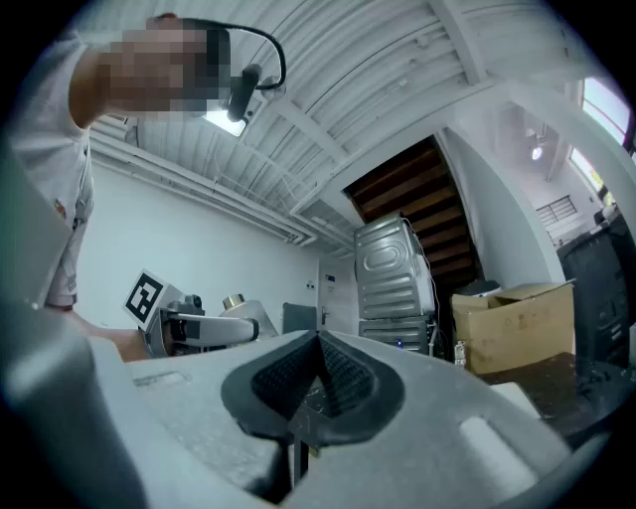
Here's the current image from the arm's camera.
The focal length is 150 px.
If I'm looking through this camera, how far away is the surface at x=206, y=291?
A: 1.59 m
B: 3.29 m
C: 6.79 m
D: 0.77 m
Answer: A
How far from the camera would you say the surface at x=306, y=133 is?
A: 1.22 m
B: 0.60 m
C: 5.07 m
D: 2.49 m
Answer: A
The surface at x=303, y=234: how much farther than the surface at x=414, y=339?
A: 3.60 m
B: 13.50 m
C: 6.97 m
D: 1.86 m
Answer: D
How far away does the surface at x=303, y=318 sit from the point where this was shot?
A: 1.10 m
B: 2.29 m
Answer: B
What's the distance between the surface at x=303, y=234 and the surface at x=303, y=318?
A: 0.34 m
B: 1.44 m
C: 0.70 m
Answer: B
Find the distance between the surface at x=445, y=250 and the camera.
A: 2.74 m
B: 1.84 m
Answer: B
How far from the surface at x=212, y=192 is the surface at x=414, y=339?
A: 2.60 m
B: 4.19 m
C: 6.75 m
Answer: A
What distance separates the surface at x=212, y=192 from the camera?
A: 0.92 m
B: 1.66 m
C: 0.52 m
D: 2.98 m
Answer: B
